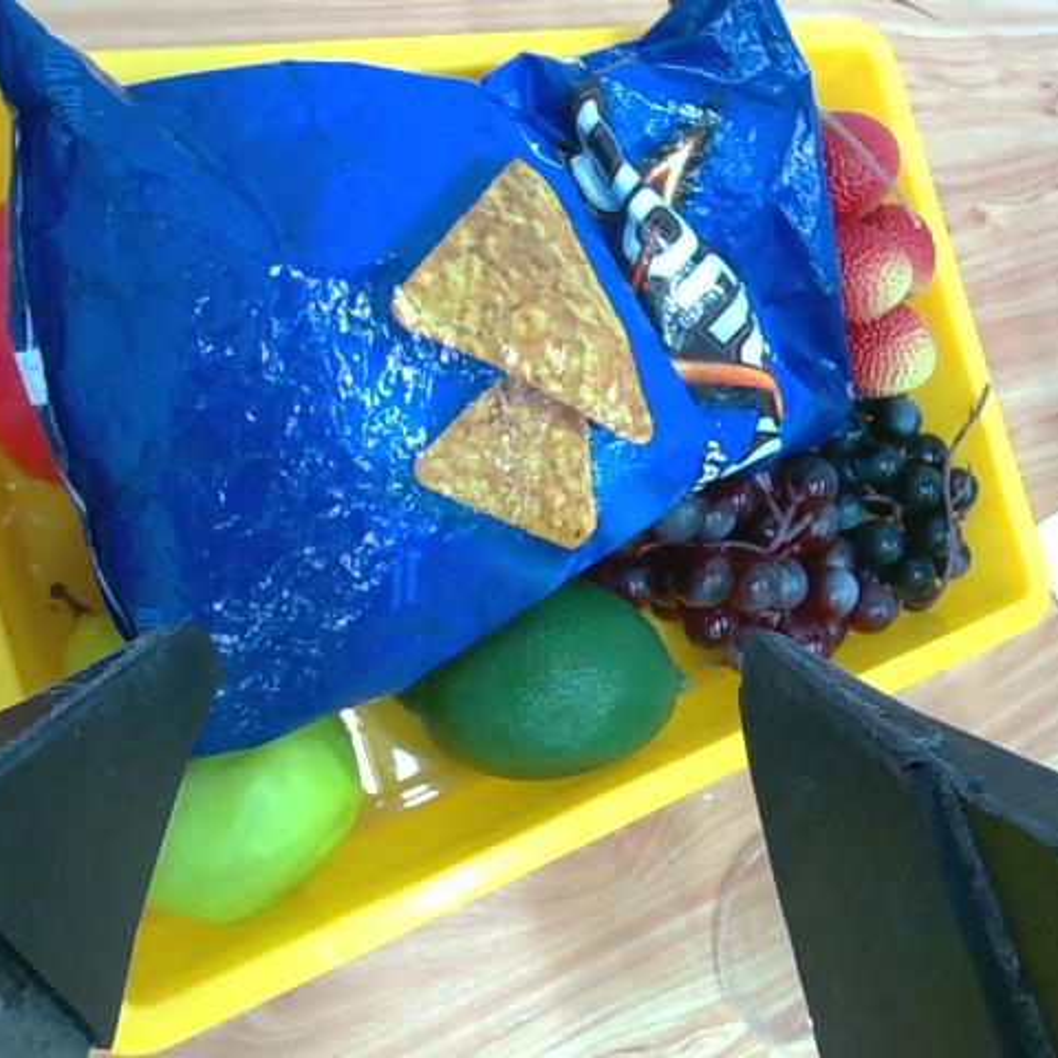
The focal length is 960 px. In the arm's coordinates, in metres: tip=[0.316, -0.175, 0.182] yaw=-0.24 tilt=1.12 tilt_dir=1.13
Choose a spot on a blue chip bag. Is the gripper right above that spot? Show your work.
Blue chip bag: at (426, 309)
Spot straight below the gripper: (334, 670)
Offset right in the image: about 0.009 m
Offset up in the image: about 0.076 m
Image right, in the arm's axes = (cos(yaw), sin(yaw)) = (cos(-0.24), sin(-0.24)) = (0.971, -0.238)
Image up, in the arm's axes = (-sin(yaw), cos(yaw)) = (0.238, 0.971)
Move = offset right * image right + offset up * image up = 0.009 * (0.971, -0.238) + 0.076 * (0.238, 0.971) = (0.027, 0.072) m
New position = tip + move = (0.316, -0.175) + (0.027, 0.072) = (0.343, -0.103) m
Length of the move = sqrt(0.027^2 + 0.072^2) = 0.077 m
Lined up (within 0.02 m)? 0.077 >= 0.02, so no
